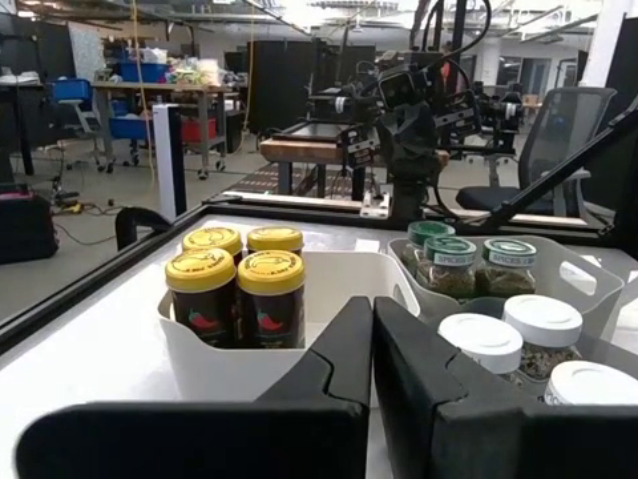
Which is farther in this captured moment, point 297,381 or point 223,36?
point 223,36

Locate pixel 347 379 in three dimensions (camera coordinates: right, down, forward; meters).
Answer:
(0.004, 0.021, 0.064)

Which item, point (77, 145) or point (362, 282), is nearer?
point (362, 282)

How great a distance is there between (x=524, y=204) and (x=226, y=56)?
498.3 centimetres

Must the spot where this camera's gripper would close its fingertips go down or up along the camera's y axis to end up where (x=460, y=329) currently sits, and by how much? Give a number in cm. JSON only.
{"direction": "down", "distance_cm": 3.1}

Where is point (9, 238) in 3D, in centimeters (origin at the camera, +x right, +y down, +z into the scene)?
(-183.2, -0.2, 260.3)

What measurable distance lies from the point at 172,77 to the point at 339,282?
4.81 meters

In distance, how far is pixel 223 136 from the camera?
5.61 meters

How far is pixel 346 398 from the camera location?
0.06 meters

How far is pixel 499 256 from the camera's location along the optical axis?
0.36 meters

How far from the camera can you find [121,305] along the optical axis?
0.48 metres

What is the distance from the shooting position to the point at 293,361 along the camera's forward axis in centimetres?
30.9

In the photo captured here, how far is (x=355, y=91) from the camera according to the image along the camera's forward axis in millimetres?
1681

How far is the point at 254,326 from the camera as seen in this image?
310 millimetres

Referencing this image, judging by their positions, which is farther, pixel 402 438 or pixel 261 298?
pixel 261 298

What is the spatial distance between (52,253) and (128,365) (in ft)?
9.16

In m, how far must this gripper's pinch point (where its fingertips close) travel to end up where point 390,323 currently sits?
0.02

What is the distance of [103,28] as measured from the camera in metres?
4.56

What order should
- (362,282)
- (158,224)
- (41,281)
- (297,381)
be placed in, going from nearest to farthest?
(297,381) → (362,282) → (158,224) → (41,281)

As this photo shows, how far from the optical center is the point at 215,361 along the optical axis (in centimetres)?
30.6

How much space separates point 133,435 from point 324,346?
4.4 centimetres

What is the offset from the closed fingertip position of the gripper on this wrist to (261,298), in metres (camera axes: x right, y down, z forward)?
(-0.054, 0.021, 0.191)

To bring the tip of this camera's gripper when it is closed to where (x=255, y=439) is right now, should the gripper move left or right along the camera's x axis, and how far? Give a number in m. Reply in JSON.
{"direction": "left", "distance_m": 0.019}

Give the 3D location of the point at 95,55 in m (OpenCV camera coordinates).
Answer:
(-2.335, -1.920, 4.567)

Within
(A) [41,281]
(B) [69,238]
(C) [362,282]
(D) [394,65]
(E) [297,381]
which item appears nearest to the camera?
(E) [297,381]

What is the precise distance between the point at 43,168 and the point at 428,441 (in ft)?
18.31

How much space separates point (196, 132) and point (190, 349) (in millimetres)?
5237
